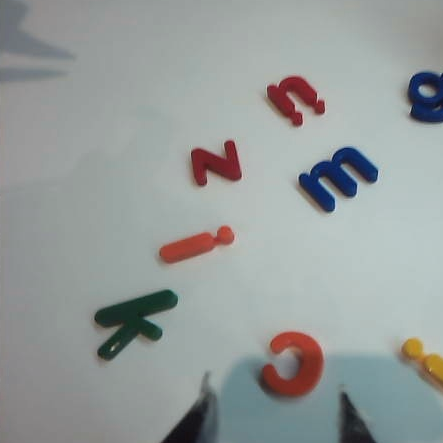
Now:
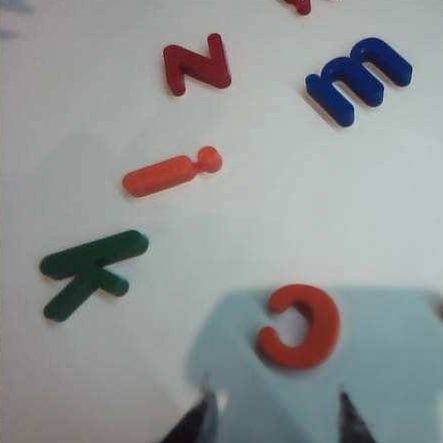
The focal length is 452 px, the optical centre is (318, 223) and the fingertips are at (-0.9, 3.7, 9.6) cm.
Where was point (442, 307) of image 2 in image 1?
[399, 350]
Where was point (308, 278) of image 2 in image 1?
[299, 327]
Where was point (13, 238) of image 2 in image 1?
[71, 296]
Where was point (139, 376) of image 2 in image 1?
[169, 402]
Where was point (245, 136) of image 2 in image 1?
[253, 218]
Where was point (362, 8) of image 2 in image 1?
[342, 122]
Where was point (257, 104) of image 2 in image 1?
[262, 193]
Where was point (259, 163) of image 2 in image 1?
[263, 238]
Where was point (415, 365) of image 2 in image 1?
[379, 393]
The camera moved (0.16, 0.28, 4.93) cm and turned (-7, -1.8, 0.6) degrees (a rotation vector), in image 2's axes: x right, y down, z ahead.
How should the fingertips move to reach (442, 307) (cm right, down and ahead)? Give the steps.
Same point in image 1: (399, 350)
Lens distortion: small
Corrected for the turn = (399, 350) rotated by (7, 1.8, -0.6) degrees = (412, 292)
Parallax in x = 412 − 442 = -30 px
Pixels from centre = 412 − 318 = 94 px
Depth = (focal length × move right − pixels from centre × move ahead) / parallax = (452 × 0.16 − 94 × 4.93) / (-30) = (72.32 − 463.42) / (-30) = -391.1 / (-30) = 13.0 cm
Right of the camera = (x − centre x) × depth / focal length = (442 − 318) × 13.0 / 452 = 3.6 cm
Down from the camera = (y − centre y) × depth / focal length = (307 − 223) × 13.0 / 452 = 2.4 cm
Offset = (right, down, depth) − fingertips = (3.6, 2.4, 13.0) − (-0.9, 3.7, 9.6) = (4.5, -1.3, 3.4) cm
Would closing now pinch that exact spot? no
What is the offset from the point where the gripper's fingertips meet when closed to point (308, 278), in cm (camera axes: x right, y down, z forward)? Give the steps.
Same point in image 1: (299, 327)
Lens distortion: small
Corrected for the turn = (299, 327) rotated by (7, 1.8, -0.6) degrees = (314, 270)
Parallax in y = 270 − 278 = -8 px, too small to triangulate
Depth by eye ≈ 13.8 cm
Right of the camera = (x − centre x) × depth / focal length = (308 − 318) × 13.8 / 452 = -0.3 cm
Down from the camera = (y − centre y) × depth / focal length = (278 − 223) × 13.8 / 452 = 1.7 cm
Offset = (right, down, depth) − fingertips = (-0.3, 1.7, 13.8) − (-0.9, 3.7, 9.6) = (0.6, -2.0, 4.2) cm
Would closing now pinch that exact spot? no
